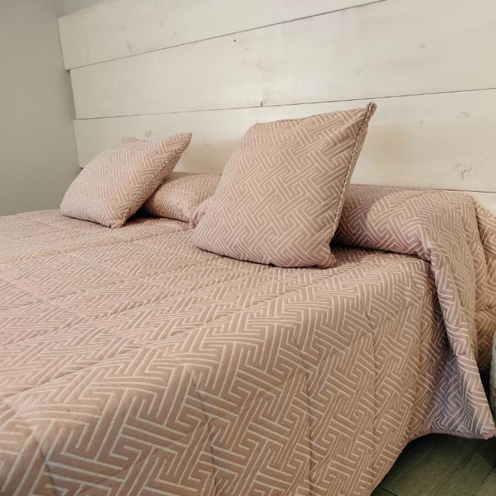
how long the small pillow located at (285, 190) is?
Options: 0.5 m | 0.3 m
0.5 m
What's the range from the camera to the small pillow located at (285, 190)?
Options: 5.6 m | 3.8 m | 2.6 m | 1.8 m
1.8 m
